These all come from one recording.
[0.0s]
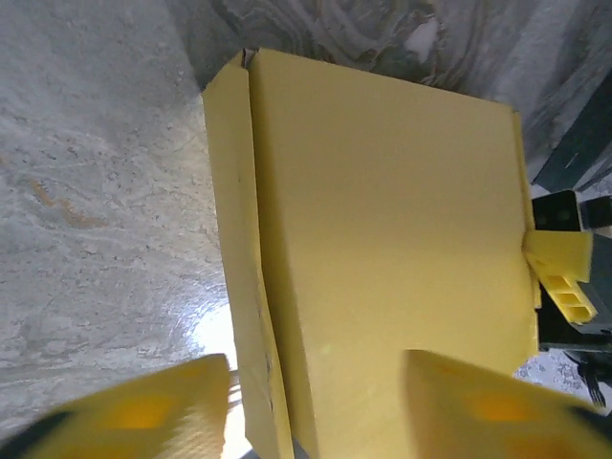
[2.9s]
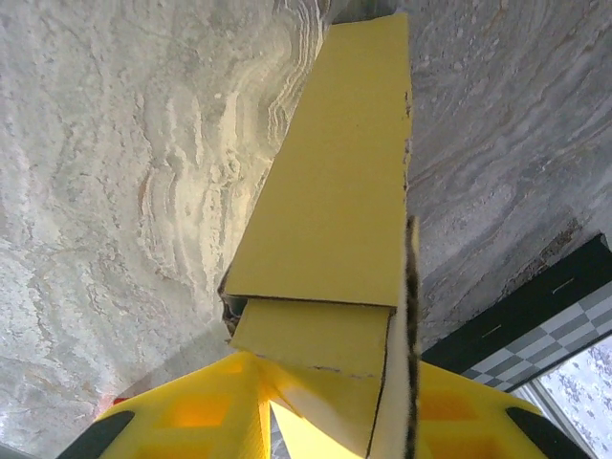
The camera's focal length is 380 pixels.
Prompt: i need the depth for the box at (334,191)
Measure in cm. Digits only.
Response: 9.1

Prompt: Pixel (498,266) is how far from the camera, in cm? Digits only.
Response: 33.7

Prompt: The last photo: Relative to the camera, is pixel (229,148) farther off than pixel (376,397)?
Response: yep

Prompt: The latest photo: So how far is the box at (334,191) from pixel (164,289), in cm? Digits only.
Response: 17.0

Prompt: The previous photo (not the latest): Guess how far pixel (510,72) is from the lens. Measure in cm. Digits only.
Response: 24.3

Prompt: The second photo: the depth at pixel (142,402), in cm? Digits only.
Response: 6.7

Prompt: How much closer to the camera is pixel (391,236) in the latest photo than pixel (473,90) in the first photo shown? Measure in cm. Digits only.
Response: 15.5

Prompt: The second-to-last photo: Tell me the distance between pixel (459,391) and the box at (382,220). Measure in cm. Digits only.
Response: 8.3

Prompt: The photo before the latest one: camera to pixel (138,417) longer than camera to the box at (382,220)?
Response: nope

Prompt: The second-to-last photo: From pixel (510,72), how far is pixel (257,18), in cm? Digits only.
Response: 19.3

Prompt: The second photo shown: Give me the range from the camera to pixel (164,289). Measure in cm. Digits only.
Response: 22.6

